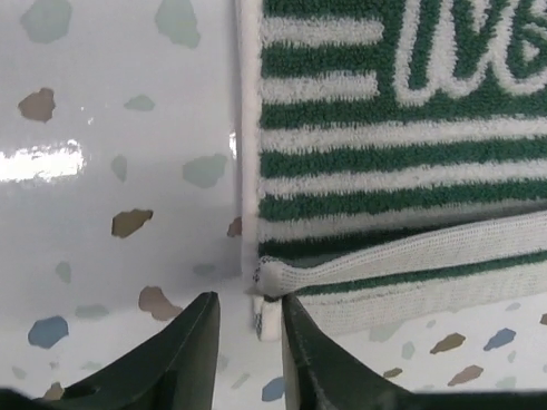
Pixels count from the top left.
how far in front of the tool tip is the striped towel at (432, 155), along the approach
41 mm
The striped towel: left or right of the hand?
right
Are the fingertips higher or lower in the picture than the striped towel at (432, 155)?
lower
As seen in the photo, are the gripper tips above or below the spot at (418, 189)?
below
